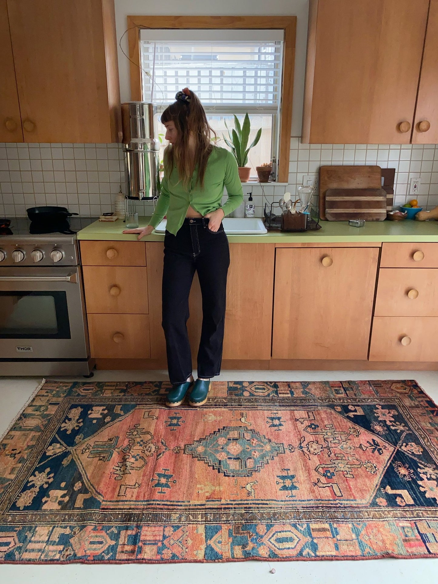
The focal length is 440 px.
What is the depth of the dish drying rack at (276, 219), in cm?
241.6
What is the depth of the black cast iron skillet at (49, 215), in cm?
244.7
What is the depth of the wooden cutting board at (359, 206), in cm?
276.2
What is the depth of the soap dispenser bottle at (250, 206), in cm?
277.7
